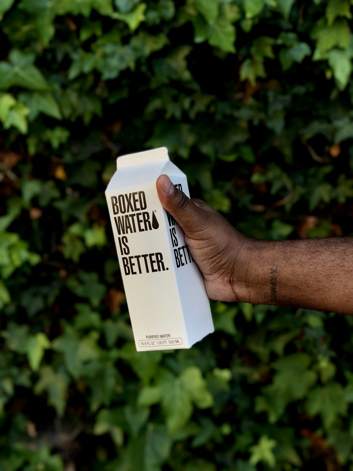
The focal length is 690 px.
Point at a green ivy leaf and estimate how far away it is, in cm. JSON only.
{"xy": [178, 395], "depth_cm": 94.7}
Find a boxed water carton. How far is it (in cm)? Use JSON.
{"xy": [156, 256], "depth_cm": 61.2}
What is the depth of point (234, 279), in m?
0.696
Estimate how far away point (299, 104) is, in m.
0.944
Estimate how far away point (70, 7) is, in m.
0.869
